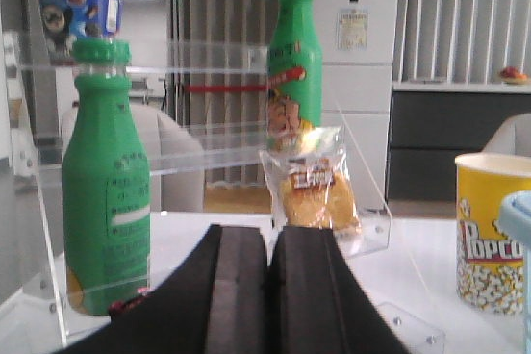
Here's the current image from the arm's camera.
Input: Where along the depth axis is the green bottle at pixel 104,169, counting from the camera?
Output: I'd say 0.349 m.
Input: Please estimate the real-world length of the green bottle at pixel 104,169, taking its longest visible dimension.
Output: Around 0.202 m, longest side.
